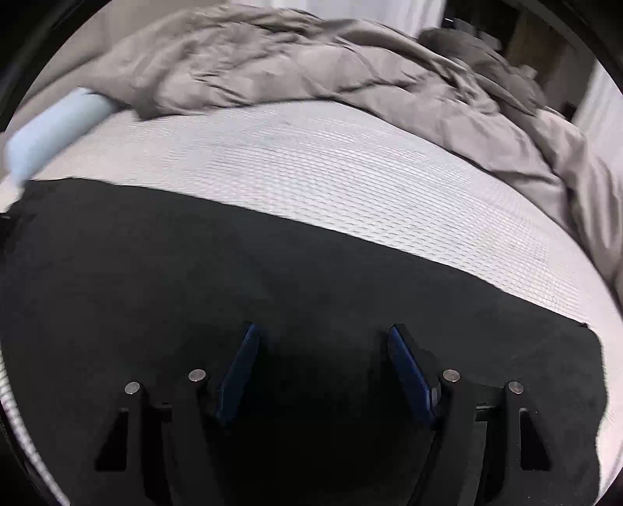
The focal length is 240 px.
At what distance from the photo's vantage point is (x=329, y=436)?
89 millimetres

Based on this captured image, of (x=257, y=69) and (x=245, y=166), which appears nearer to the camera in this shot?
(x=245, y=166)

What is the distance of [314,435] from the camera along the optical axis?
89mm

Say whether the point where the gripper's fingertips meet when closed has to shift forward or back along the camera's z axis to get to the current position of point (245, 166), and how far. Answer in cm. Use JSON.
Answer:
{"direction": "forward", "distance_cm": 9.5}

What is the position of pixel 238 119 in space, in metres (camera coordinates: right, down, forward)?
(-0.136, -0.250, 0.328)

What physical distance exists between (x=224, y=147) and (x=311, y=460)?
312 mm

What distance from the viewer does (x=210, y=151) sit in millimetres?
243

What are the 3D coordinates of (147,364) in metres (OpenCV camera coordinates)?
(-0.095, 0.054, 0.097)

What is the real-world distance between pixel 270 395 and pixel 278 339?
29 mm

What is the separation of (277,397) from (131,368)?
0.287ft

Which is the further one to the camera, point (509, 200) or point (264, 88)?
point (264, 88)

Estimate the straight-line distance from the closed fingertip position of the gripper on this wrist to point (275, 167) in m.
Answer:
0.178

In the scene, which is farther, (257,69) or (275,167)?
(257,69)

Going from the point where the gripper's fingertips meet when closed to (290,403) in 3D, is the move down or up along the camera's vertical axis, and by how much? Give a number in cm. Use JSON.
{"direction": "down", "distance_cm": 2.8}

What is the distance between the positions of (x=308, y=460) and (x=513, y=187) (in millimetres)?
520

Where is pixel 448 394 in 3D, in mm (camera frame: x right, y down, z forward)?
(44, 44, 63)

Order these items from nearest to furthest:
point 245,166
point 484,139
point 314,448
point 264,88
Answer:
point 314,448 < point 245,166 < point 484,139 < point 264,88

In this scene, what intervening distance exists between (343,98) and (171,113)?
0.377 metres

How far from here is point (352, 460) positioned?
0.083 m

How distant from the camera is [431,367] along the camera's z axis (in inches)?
3.05

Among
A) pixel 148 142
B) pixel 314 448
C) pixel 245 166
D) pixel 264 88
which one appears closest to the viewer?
pixel 314 448

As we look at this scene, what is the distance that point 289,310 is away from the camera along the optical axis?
12.7 cm

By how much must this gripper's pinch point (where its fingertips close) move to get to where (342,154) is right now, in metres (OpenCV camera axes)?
(0.028, -0.174, 0.137)

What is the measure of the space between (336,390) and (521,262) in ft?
0.794

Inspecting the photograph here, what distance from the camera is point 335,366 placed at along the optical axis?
4.34 inches

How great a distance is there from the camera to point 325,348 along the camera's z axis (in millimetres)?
116

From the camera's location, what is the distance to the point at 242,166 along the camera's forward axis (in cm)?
22.4
